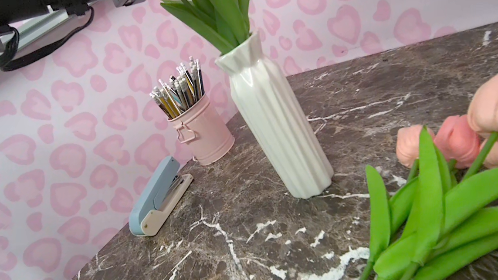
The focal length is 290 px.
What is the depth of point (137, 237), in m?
0.54
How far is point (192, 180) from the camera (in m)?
0.59
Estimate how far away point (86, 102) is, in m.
0.65
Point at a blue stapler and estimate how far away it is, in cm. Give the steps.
Location: (159, 196)
Edges: (135, 235), (180, 165)
Size in the image = √((180 − 135)² + (235 − 165)²) = 83 px
Actual size ≈ 14.7 cm
Distance = focal length × actual size / size in the image = 290 × 14.7 / 83 = 51.4 cm
